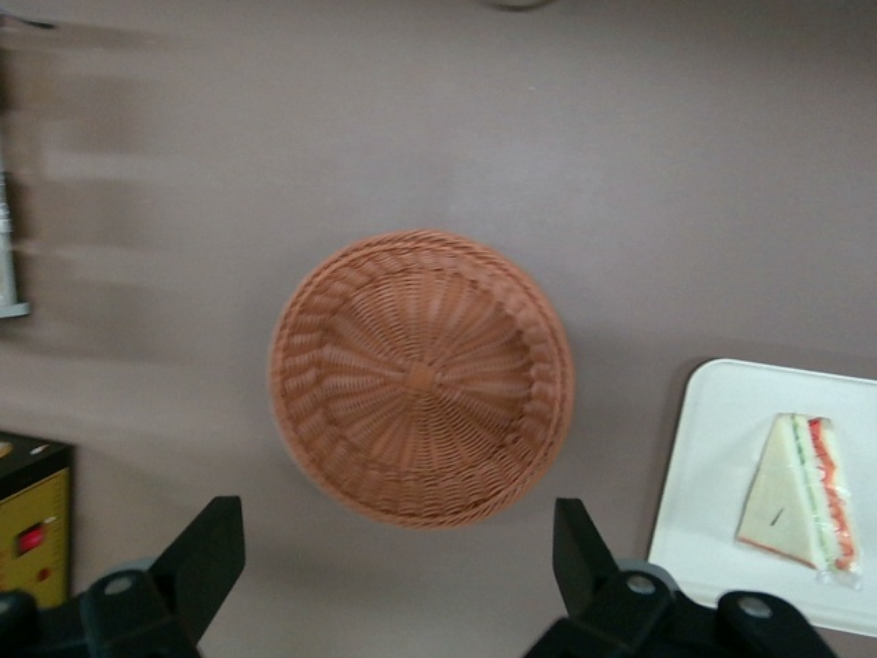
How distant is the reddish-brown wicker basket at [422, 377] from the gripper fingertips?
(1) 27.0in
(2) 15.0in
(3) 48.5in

(2)

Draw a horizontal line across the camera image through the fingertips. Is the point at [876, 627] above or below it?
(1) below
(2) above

(1)

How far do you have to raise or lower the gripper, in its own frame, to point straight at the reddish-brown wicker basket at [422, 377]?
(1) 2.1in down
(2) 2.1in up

(1)

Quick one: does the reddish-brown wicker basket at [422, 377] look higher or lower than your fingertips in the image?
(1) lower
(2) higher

(2)

